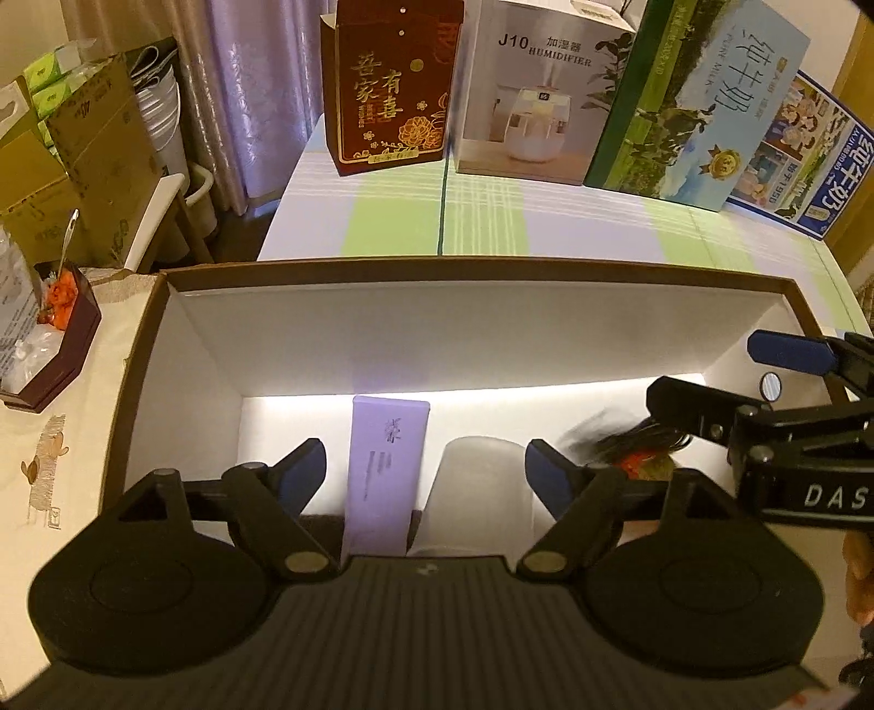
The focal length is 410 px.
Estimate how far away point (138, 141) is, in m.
0.740
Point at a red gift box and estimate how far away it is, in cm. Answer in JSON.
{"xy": [388, 88], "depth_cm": 29.0}
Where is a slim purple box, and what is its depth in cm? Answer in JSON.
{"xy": [385, 470], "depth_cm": 18.9}
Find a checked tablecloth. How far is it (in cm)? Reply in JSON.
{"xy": [492, 219], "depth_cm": 33.6}
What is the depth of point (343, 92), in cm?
28.1
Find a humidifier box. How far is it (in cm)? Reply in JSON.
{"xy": [536, 93], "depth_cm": 28.9}
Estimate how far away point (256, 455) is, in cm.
21.6
